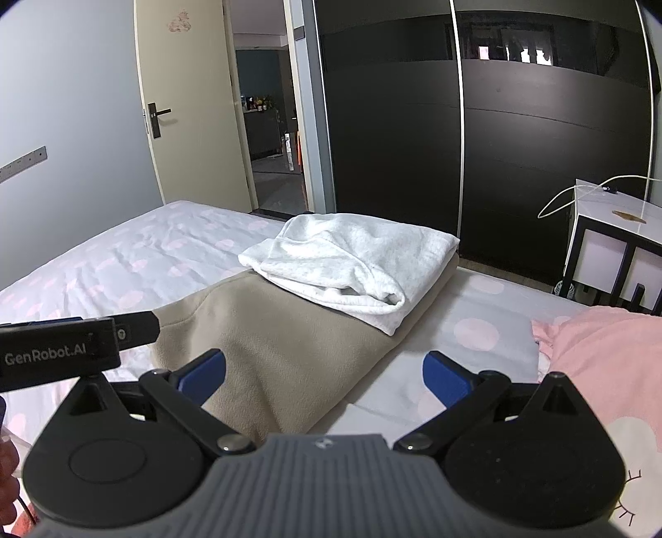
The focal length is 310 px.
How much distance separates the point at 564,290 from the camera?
0.518 metres

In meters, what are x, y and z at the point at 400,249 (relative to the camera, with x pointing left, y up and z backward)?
(-0.113, 0.043, -0.469)

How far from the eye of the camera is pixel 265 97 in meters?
3.515

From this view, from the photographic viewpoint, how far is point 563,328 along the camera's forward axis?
0.328 metres

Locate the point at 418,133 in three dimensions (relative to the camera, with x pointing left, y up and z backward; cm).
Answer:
(-42.9, 68.0, -129.5)

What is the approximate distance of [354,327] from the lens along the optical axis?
1.303 ft

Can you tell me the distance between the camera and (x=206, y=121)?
6.080 feet

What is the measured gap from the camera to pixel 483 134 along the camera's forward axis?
1.072 metres

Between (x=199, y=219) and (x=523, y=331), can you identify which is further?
(x=199, y=219)

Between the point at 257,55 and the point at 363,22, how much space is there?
284.2 centimetres

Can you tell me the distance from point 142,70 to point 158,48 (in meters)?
0.191

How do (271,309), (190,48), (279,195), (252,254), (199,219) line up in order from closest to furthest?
(271,309) < (252,254) < (199,219) < (190,48) < (279,195)

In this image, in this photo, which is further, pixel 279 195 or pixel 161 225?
pixel 279 195

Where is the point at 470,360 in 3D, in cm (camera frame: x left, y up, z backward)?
(-19.0, -11.2, -36.8)

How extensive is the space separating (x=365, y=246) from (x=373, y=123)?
123.8 cm

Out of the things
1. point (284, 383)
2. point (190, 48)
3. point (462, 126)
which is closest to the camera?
point (284, 383)

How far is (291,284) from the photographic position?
442 millimetres

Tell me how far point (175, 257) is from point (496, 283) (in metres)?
0.687

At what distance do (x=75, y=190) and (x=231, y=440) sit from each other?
2.160 metres

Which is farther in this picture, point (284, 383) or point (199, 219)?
point (199, 219)

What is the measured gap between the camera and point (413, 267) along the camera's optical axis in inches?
17.36

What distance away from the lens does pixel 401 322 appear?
0.401 metres

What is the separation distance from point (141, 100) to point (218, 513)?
7.358 ft
